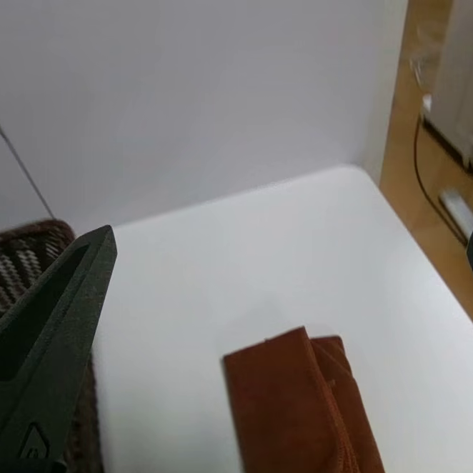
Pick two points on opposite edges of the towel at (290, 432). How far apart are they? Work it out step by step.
Actual span ≈ 11.3 cm
Edge pixels: (238, 447), (366, 411)
Span in the image = sqrt((366 - 238)^2 + (447 - 411)^2) = 133 px
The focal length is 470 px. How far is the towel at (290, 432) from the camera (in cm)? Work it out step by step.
Depth = focal length * actual span / span in the image = 470 * 11.3 / 133 = 39.9 cm
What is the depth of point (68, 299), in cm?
9.6
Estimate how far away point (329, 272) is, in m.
0.497
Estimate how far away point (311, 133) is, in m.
0.547
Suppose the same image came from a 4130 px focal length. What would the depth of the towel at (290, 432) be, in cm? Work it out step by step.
Depth = focal length * actual span / span in the image = 4130 * 11.3 / 133 = 350.9 cm
